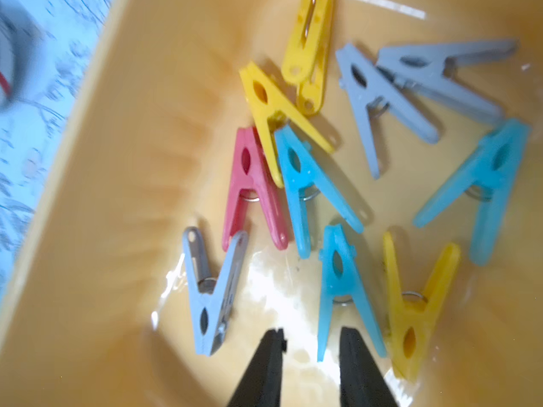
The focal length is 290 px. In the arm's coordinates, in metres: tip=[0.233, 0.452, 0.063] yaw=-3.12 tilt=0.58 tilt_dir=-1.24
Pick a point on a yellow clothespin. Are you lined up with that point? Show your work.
Yellow clothespin: at (412, 315)
Going straight down, the gripper lands at: (326, 309)
Offset right in the image ≈ 0.037 m
Offset up in the image ≈ 0.001 m
Image right, in the arm's axes = (cos(yaw), sin(yaw)) = (cos(-3.12), sin(-3.12)) = (-1.000, -0.022)
Image up, in the arm's axes = (-sin(yaw), cos(yaw)) = (0.022, -1.000)
Move = offset right * image right + offset up * image up = 0.037 * (-1.000, -0.022) + 0.001 * (0.022, -1.000) = (-0.037, -0.002) m
Goal = tip + move = (0.233, 0.452) + (-0.037, -0.002) = (0.196, 0.450) m
Length of the move = sqrt((-0.037)^2 + (-0.002)^2) = 0.037 m
Lined up (within 0.02 m)? 0.037 >= 0.02, so no
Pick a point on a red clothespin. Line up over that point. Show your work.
Red clothespin: at (250, 174)
Going straight down, the gripper lands at: (326, 309)
Offset right in the image ≈ -0.035 m
Offset up in the image ≈ 0.056 m
Image right, in the arm's axes = (cos(yaw), sin(yaw)) = (cos(-3.12), sin(-3.12)) = (-1.000, -0.022)
Image up, in the arm's axes = (-sin(yaw), cos(yaw)) = (0.022, -1.000)
Move = offset right * image right + offset up * image up = -0.035 * (-1.000, -0.022) + 0.056 * (0.022, -1.000) = (0.036, -0.055) m
Goal = tip + move = (0.233, 0.452) + (0.036, -0.055) = (0.269, 0.397) m
Length of the move = sqrt(0.036^2 + (-0.055)^2) = 0.066 m
Lined up before moving (within 0.02 m)? 0.066 >= 0.02, so no
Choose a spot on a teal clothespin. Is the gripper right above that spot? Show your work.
Teal clothespin: at (341, 281)
Going straight down, the gripper lands at: (326, 309)
Offset right in the image ≈ 0.007 m
Offset up in the image ≈ 0.012 m
Image right, in the arm's axes = (cos(yaw), sin(yaw)) = (cos(-3.12), sin(-3.12)) = (-1.000, -0.022)
Image up, in the arm's axes = (-sin(yaw), cos(yaw)) = (0.022, -1.000)
Move = offset right * image right + offset up * image up = 0.007 * (-1.000, -0.022) + 0.012 * (0.022, -1.000) = (-0.007, -0.012) m
Goal = tip + move = (0.233, 0.452) + (-0.007, -0.012) = (0.226, 0.440) m
Length of the move = sqrt((-0.007)^2 + (-0.012)^2) = 0.014 m
Lined up (within 0.02 m)? 0.014 < 0.02, so yes
